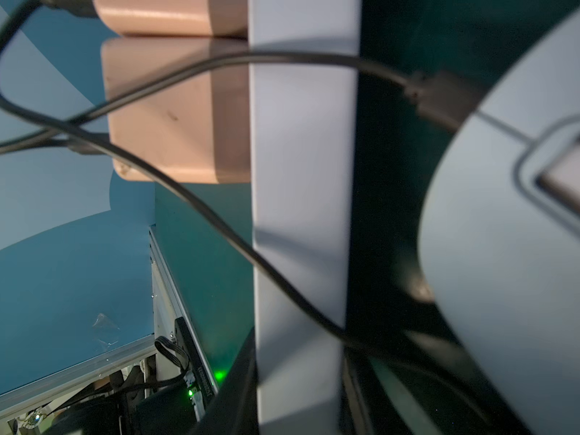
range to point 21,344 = 44.5 centimetres
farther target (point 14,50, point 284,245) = point 14,50
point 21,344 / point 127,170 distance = 59.8 centimetres
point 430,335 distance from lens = 7.9 centimetres
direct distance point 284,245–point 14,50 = 44.6 centimetres
